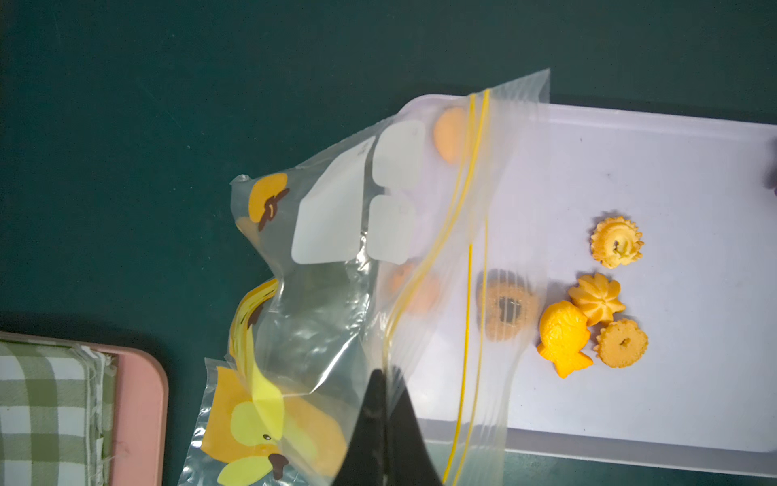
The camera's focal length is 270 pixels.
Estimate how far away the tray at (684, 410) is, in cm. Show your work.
Actual size ~ 27.3 cm
Opposite edges: (640, 463), (673, 115)
Size in the image = sqrt((673 - 640)**2 + (463 - 115)**2) = 350 px
Distance = focal length * actual size / size in the image = 270 * 27.3 / 350 = 21.1 cm
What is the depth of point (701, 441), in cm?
23.3
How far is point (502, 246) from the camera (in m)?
0.23
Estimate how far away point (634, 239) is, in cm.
22.1
